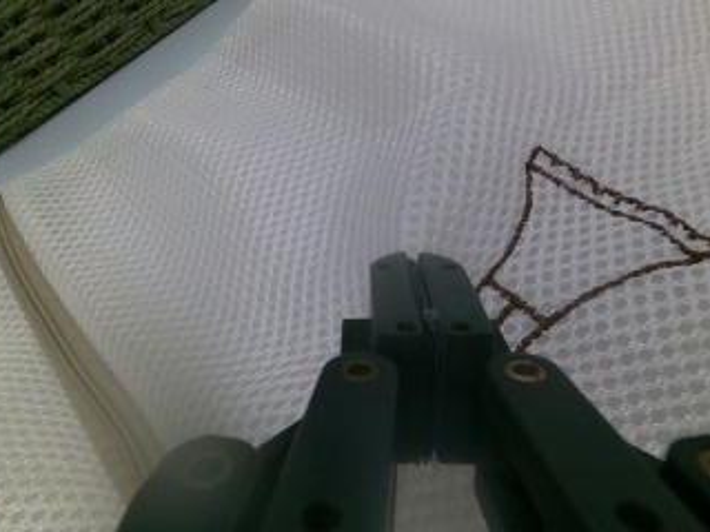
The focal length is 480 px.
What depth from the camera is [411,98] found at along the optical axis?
0.535ft

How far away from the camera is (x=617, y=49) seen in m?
0.15

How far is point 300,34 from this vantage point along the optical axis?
0.19 metres

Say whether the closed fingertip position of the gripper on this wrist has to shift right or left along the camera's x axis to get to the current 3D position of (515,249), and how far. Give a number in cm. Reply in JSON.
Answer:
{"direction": "right", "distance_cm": 2.5}

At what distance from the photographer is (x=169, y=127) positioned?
0.626ft

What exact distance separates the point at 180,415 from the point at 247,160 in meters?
0.09

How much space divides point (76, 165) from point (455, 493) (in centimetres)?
18.5

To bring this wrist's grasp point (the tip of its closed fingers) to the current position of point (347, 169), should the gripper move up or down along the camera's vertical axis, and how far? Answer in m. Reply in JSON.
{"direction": "up", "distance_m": 0.038}

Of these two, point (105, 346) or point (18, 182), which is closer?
point (105, 346)

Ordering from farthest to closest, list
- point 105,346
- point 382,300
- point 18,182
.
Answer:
point 18,182 → point 105,346 → point 382,300

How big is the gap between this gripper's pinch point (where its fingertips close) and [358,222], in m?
0.03

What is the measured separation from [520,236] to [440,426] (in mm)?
55

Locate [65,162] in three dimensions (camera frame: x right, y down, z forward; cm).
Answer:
(-11.4, -4.1, 19.3)

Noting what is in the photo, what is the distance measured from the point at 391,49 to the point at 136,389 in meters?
0.14

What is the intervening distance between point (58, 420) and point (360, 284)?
0.08m

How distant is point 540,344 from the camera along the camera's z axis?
9.3 centimetres

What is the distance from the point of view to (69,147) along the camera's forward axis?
21.8 centimetres

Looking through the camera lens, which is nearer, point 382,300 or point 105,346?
point 382,300

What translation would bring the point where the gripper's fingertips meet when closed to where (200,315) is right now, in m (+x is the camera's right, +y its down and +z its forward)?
(-0.054, 0.007, 0.020)

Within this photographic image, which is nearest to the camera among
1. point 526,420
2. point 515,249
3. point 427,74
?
point 526,420

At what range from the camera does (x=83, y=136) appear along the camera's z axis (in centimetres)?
22.0

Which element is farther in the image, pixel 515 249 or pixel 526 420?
pixel 515 249

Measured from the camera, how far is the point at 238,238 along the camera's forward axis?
15.1 centimetres

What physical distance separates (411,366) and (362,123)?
11.1 centimetres

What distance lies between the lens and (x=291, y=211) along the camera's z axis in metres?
0.15

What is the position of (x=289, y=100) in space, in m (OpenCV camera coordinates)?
(-0.025, -0.063, 0.184)

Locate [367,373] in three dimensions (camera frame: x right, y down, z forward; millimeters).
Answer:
(2, 16, 71)
